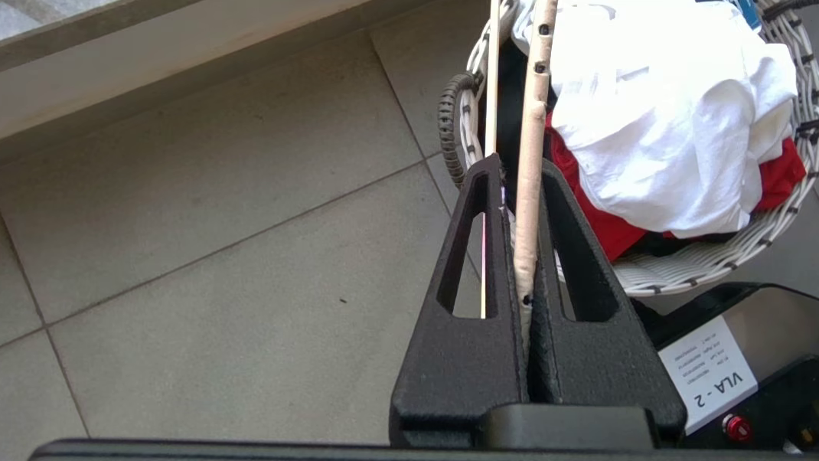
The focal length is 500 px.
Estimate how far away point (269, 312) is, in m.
0.737
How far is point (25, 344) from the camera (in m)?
0.694
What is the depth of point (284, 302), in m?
0.741
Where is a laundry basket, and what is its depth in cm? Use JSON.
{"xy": [652, 276], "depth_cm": 50.0}
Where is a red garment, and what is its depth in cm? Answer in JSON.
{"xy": [781, 171], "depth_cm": 47.4}
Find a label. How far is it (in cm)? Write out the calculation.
Location: (703, 358)
Edges: (684, 337), (724, 412)
Apparent size = sqrt((724 - 684)^2 + (412 - 337)^2) = 85 px
Real size: about 9.3 cm
Depth = focal length * real size / apparent size = 500 * 9.3 / 85 = 54.7 cm
